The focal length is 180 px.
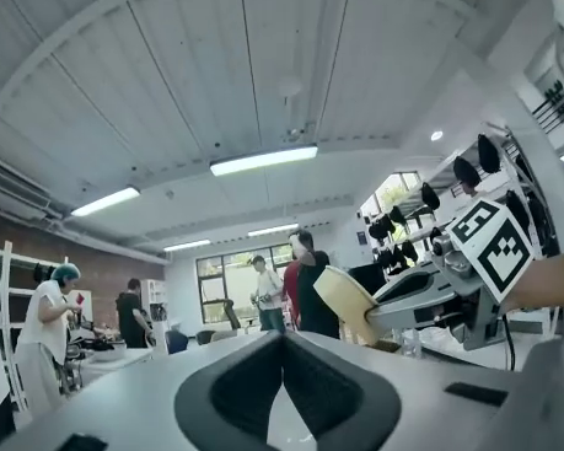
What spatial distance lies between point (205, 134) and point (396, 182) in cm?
834.7

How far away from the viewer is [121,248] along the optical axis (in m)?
3.597

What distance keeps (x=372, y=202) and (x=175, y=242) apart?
7102 mm

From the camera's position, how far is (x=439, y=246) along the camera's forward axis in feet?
0.650

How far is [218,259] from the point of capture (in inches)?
210.08

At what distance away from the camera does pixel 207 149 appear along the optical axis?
7.158 ft

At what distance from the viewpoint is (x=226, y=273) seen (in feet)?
17.454

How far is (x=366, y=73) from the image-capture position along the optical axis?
150.7cm

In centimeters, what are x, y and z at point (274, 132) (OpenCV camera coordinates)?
(-8.8, -115.1, 216.1)

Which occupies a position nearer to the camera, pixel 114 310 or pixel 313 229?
pixel 114 310

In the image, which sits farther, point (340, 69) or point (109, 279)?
point (109, 279)

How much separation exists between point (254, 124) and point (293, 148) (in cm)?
53.1

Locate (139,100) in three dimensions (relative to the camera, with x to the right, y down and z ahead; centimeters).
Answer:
(-132.6, -120.2, 130.9)

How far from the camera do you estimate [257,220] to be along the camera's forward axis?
4.215 m

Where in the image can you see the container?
(345, 298)

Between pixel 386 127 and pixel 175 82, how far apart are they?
2625mm

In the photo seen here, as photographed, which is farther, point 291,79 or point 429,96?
point 429,96

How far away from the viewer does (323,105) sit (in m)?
1.879
